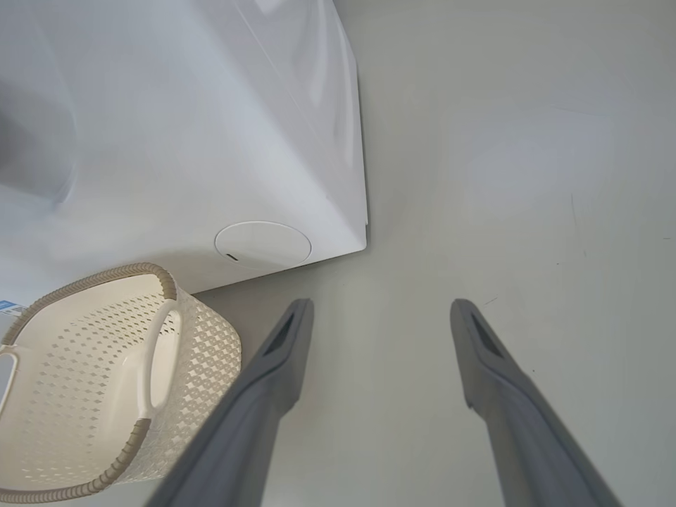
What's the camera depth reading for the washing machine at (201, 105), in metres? 0.247m.
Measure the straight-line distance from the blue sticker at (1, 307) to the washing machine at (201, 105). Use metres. 0.501m.
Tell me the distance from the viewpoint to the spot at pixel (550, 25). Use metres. 0.472m.
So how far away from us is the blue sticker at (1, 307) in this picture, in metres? 0.512m.
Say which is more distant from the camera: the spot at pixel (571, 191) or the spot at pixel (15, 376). The spot at pixel (15, 376).
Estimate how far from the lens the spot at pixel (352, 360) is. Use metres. 0.390m.
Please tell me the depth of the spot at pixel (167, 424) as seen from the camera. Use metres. 0.300m.
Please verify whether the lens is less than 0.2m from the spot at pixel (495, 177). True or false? False.
